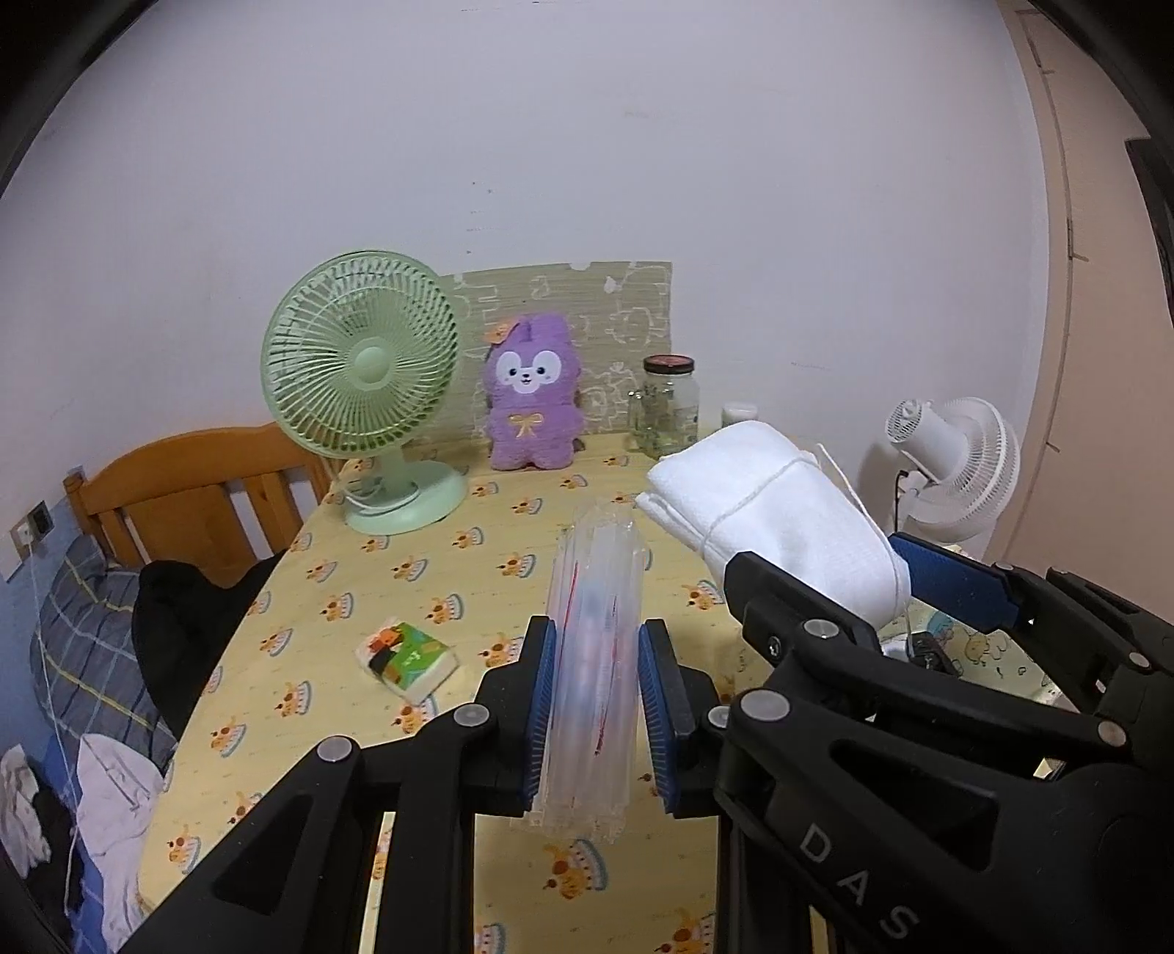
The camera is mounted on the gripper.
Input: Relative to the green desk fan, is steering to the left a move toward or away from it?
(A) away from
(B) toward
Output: (B)
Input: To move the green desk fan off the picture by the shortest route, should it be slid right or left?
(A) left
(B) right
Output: (A)
